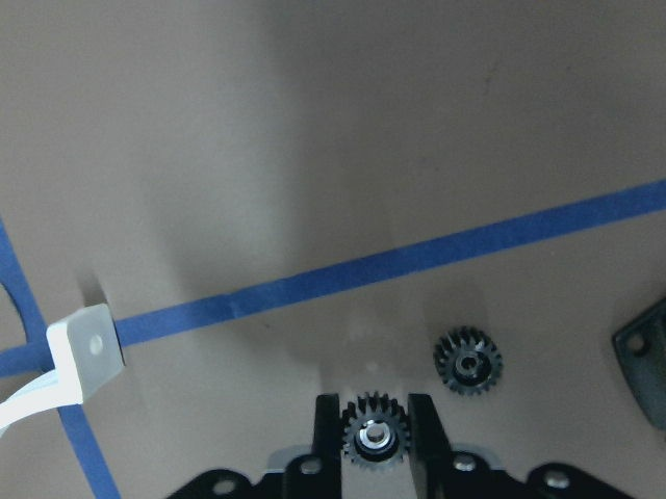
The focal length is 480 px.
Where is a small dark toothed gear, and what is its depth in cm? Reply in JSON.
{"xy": [376, 437], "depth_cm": 14.6}
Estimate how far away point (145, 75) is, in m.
0.151
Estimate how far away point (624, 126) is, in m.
0.153
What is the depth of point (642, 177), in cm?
15.7
